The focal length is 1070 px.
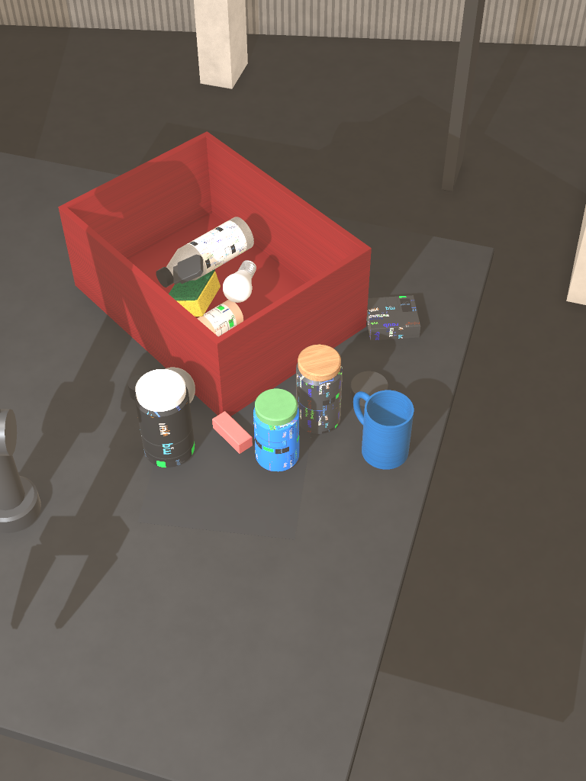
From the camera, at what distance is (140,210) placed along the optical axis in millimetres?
1807

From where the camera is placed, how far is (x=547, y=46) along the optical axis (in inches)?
148.86

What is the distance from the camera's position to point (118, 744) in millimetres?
1291

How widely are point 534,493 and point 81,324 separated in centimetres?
124.0

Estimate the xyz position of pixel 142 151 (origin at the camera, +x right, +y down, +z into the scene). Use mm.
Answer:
(-478, -759, 3393)

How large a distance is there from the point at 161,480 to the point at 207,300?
326mm

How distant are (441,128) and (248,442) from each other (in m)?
2.17

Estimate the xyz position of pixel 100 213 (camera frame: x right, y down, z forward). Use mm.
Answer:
(-315, -289, 1748)

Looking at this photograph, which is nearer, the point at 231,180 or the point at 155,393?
the point at 155,393

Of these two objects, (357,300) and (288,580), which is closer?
(288,580)

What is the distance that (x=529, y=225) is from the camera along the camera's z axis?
123.96 inches

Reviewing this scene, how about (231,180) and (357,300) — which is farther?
(231,180)

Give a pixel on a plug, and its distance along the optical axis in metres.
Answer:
(188, 269), 1.655 metres

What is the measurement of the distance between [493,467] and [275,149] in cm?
137.1

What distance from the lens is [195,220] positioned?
6.294 feet

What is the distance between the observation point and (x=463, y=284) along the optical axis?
1.82 meters

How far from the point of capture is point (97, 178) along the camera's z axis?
2011mm

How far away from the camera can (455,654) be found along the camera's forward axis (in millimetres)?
2247
